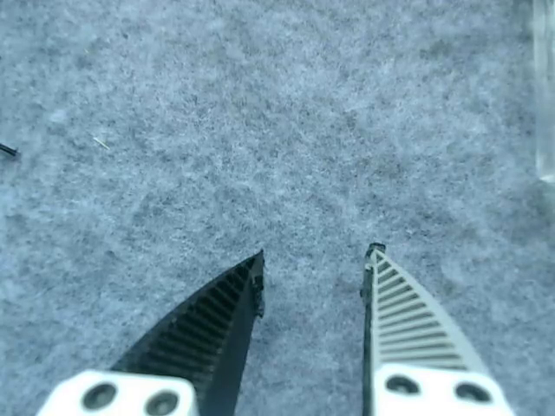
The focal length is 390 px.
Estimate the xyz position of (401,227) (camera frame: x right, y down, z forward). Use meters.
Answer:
(0.042, 0.006, 0.132)

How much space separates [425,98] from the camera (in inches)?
5.28

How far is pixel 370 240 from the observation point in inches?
5.17

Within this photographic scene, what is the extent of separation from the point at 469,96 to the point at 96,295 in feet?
0.468

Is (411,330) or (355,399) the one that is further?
(355,399)

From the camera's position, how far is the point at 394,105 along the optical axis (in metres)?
0.134

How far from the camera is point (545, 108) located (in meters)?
0.134

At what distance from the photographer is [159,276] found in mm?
131

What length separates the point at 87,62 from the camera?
0.443 feet

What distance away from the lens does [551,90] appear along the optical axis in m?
0.134

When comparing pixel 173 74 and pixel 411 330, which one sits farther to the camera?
pixel 173 74

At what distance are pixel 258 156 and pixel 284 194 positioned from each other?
1.6cm

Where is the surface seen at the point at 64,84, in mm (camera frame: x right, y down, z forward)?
(-73, -43, 134)

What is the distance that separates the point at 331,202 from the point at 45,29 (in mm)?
116

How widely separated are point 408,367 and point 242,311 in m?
0.048

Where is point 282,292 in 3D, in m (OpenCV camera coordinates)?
(0.002, 0.028, 0.131)

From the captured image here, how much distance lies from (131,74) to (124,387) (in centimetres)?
10.3

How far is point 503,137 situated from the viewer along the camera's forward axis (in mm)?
134

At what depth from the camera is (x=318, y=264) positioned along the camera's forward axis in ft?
0.430

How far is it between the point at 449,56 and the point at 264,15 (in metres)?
0.065
